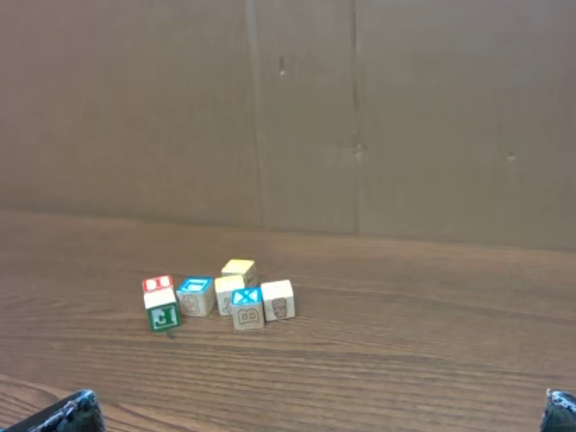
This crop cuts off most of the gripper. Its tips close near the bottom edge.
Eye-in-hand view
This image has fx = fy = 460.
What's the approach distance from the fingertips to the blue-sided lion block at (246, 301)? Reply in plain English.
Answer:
The along-axis distance from the fingertips to the blue-sided lion block at (246, 301) works out to 0.315 m.
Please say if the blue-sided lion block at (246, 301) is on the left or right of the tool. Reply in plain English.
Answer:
Relative to the end effector, the blue-sided lion block at (246, 301) falls on the left.
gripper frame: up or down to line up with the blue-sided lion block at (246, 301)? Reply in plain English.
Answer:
In the gripper frame, pointing straight at the blue-sided lion block at (246, 301) requires the gripper to move down.
